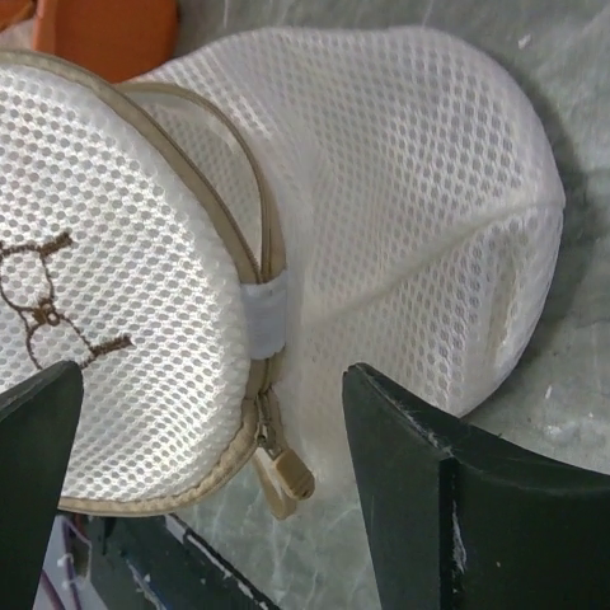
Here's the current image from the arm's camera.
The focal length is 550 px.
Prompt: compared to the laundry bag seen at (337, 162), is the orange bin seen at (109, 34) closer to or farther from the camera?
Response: farther

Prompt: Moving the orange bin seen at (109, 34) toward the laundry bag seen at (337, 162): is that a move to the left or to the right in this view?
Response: right

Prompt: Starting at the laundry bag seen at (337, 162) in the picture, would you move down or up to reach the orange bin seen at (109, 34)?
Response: up

